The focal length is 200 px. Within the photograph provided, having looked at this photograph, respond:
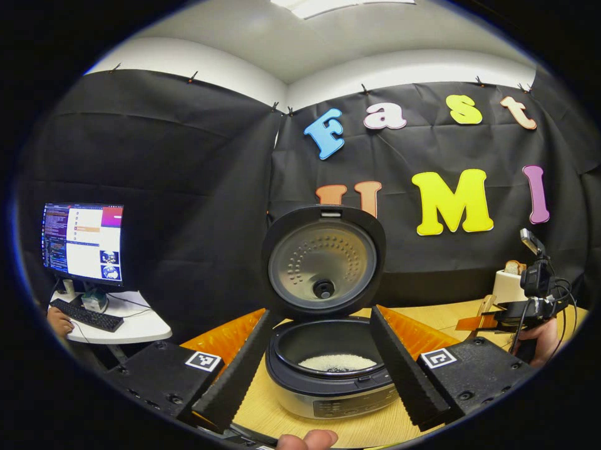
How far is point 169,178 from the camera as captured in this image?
28.14 inches

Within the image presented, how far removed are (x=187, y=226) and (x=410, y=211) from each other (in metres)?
0.958

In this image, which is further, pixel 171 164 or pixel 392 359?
pixel 171 164

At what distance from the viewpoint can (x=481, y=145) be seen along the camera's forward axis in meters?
0.500

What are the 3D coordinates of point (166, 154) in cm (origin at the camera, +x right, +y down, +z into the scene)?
(-60.5, -34.9, 68.2)

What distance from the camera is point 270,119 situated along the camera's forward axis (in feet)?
3.564

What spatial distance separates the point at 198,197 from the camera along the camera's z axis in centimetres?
82.6

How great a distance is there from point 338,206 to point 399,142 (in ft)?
2.293

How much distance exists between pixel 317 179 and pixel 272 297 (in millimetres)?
773

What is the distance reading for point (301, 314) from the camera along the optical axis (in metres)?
0.341

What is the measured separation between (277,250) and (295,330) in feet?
0.550

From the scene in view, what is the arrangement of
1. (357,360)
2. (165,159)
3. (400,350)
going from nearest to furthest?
(400,350) < (357,360) < (165,159)

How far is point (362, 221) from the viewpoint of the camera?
0.296 metres

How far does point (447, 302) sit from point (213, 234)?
1.089 metres

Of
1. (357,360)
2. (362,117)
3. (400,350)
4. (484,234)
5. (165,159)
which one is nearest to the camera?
(400,350)

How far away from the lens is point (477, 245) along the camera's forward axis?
525 millimetres

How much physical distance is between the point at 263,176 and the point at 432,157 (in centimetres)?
85.4

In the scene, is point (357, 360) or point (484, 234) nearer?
point (357, 360)

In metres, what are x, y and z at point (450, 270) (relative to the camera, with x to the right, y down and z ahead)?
(0.568, 0.202, 0.583)

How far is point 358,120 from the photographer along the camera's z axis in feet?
2.824

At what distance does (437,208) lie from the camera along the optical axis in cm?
62.9

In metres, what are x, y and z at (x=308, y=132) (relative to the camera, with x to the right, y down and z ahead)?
(0.032, -0.598, 1.024)

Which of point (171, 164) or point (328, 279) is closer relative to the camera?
point (328, 279)
